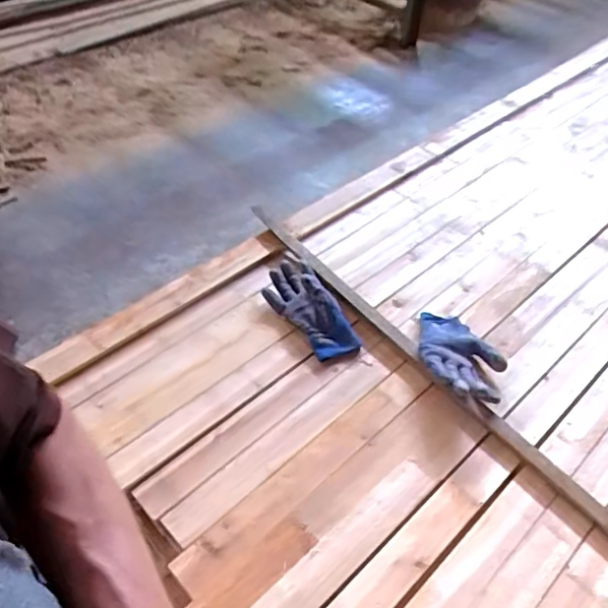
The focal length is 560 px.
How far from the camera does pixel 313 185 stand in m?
2.230

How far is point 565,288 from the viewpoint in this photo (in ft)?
3.614

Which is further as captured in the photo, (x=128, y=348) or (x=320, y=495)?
(x=128, y=348)

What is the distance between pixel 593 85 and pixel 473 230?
2.371 ft

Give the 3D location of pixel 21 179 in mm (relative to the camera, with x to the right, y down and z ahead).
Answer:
(-1189, -523, 2349)

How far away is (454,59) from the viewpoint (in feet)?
7.942

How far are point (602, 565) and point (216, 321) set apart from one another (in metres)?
0.690

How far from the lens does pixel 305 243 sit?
1.143 m

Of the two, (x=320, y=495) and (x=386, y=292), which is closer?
(x=320, y=495)

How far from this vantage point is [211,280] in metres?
1.069

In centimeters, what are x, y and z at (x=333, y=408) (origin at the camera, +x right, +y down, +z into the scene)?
(4.6, 16.7, 89.0)

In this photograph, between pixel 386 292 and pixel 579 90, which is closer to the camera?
pixel 386 292

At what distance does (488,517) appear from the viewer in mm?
784

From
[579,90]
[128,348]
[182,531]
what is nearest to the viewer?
[182,531]

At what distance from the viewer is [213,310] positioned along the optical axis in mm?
1023

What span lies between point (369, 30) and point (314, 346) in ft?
6.702

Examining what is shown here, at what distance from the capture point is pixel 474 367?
0.940 metres

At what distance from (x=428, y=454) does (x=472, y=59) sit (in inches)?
81.99

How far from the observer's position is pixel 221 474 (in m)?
0.811

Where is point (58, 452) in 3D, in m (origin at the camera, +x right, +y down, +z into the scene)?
(-0.172, 0.104, 0.392)

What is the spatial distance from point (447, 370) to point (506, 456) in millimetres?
155

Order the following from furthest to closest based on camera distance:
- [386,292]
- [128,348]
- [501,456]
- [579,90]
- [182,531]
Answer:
1. [579,90]
2. [386,292]
3. [128,348]
4. [501,456]
5. [182,531]

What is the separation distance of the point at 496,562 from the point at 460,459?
14.7 cm
